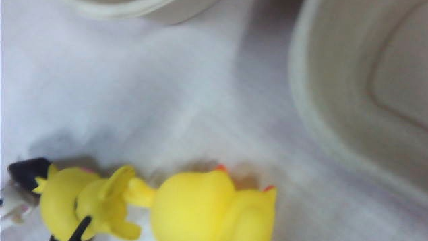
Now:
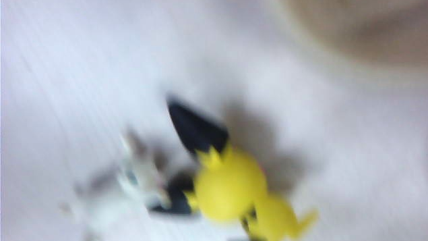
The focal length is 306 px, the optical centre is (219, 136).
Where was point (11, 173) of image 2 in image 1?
out of view
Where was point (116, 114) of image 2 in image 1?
out of view
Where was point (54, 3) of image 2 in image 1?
out of view
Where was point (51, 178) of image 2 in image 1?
out of view
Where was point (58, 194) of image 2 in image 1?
out of view
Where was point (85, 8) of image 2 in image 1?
out of view
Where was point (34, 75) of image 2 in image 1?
out of view
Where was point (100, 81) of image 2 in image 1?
out of view
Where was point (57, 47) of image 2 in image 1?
out of view
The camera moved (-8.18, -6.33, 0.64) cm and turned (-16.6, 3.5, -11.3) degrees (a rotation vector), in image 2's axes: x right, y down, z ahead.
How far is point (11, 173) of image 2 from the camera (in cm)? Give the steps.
In image 1: out of view, so can't triangulate
Depth ≈ 17.2 cm
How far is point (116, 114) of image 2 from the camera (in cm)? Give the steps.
In image 1: out of view, so can't triangulate
Depth ≈ 15.5 cm
